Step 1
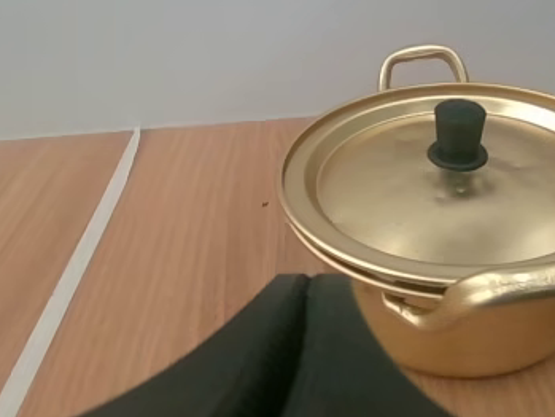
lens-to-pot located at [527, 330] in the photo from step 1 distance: 24 cm.
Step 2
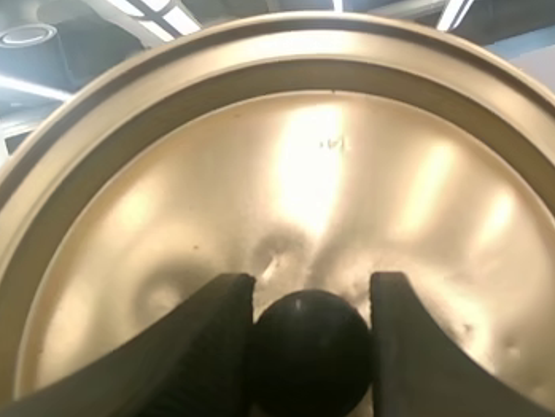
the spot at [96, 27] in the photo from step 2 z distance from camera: 432 cm.
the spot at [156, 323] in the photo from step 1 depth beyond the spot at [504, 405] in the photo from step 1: 7 cm.
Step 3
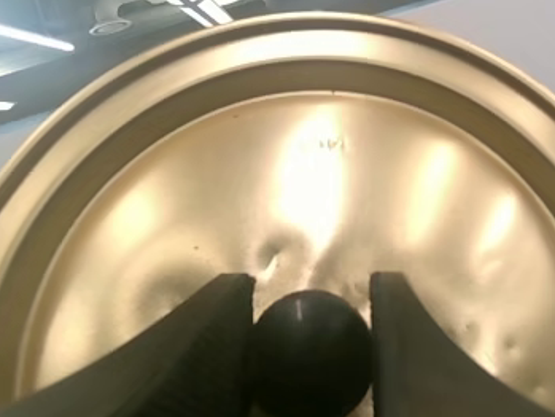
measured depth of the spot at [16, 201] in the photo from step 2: 15 cm.
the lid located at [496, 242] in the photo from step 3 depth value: 14 cm.
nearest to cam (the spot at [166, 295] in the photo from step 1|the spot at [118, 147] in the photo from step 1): The spot at [166, 295] in the photo from step 1.
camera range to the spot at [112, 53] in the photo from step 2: 435 cm.
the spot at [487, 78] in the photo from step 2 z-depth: 14 cm.
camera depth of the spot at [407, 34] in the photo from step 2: 14 cm.
